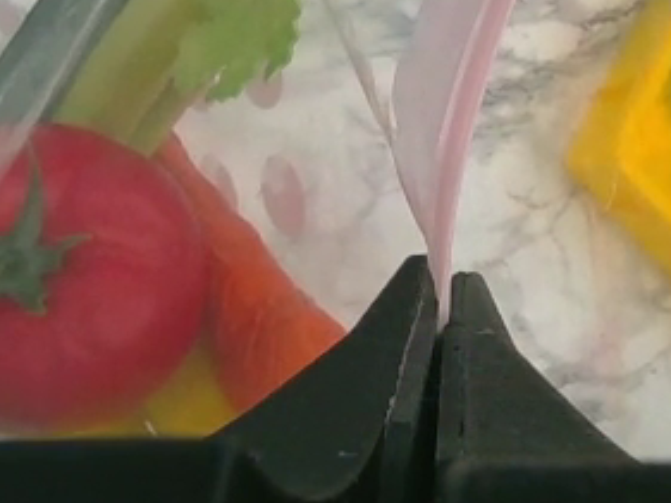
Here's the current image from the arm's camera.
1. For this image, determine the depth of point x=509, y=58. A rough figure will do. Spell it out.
Fifty-four centimetres
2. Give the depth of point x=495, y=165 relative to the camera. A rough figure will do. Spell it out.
Fifty-three centimetres
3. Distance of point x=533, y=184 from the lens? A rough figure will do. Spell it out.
Fifty-four centimetres
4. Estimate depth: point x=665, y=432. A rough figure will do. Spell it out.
Fifty-nine centimetres
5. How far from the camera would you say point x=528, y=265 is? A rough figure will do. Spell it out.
Fifty-four centimetres
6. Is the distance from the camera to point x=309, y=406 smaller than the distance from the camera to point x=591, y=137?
Yes
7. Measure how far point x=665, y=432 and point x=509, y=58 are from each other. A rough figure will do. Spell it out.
Twenty-six centimetres
